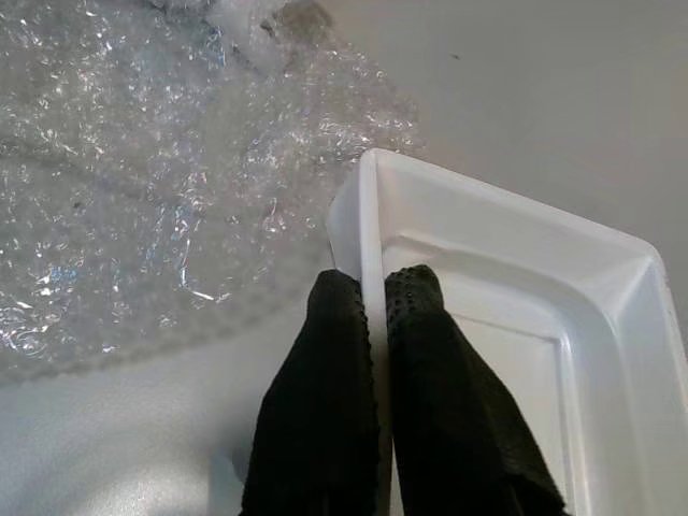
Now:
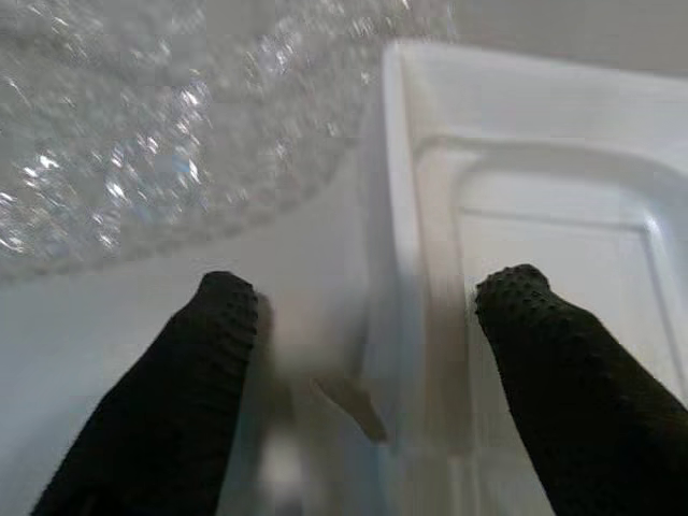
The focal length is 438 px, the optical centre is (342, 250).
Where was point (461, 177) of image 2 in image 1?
hidden
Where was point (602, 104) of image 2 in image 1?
[533, 251]
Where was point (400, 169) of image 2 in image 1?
moved
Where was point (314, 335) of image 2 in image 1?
hidden
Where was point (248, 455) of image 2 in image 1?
out of view
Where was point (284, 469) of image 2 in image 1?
out of view
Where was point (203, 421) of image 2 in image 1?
on the gripper
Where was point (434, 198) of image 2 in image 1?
hidden
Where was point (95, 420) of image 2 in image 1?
on the gripper
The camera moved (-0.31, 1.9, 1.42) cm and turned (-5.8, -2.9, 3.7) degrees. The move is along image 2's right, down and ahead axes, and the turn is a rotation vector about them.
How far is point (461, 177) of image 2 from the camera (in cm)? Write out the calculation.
In image 1: hidden, so can't triangulate
Depth by eye ≈ 11.5 cm
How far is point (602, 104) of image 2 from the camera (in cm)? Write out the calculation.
In image 1: (533, 251)
Lens distortion: small
Without the rotation = (533, 251) rotated by (5.8, 2.9, -3.7) degrees = (560, 193)
Shift in y = 193 - 104 = 89 px
Pixels from centre = 193 - 250 = -57 px
Depth = (focal length · move down - pixels from centre · move ahead) / shift = (438 · 1.9 - (-57) · 1.42) / 89 = (832.2 - (-80.94)) / 89 = 913.14 / 89 = 10.3 cm
